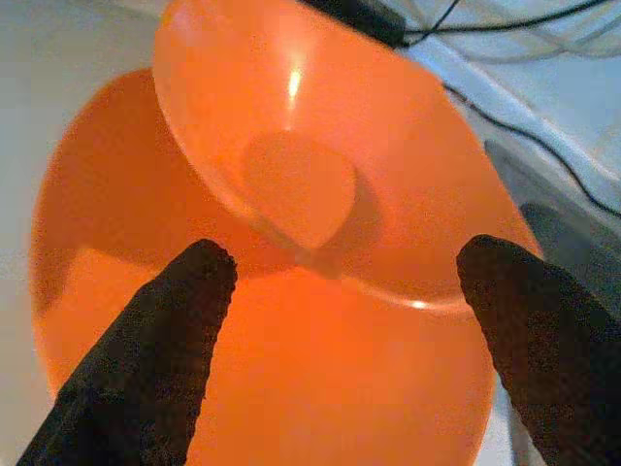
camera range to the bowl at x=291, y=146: 22.3 centimetres
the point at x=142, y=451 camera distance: 6.0 centimetres
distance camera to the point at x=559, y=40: 39.6 centimetres
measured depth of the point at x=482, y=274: 9.3 centimetres
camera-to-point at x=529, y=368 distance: 7.3 centimetres
